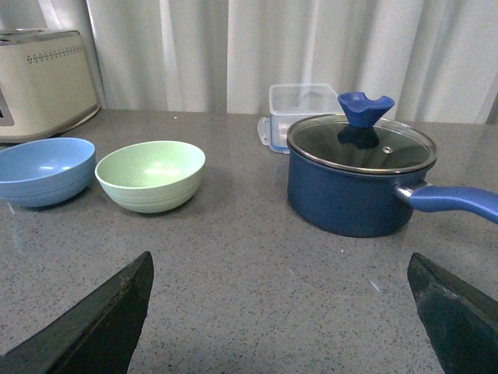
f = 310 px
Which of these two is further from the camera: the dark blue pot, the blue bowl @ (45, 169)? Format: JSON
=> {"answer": "blue bowl"}
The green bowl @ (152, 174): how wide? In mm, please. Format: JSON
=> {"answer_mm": 121}
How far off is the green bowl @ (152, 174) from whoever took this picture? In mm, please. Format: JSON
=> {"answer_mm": 433}
